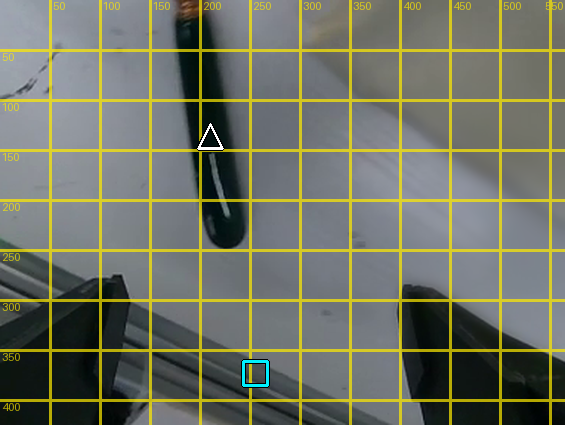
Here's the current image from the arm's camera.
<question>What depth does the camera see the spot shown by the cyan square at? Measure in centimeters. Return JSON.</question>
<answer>{"answer_cm": 26.7}</answer>
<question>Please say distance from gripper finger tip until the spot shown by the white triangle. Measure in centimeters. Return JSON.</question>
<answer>{"answer_cm": 5.9}</answer>
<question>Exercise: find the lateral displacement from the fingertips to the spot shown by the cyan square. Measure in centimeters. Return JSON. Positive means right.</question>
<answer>{"right_cm": -0.7}</answer>
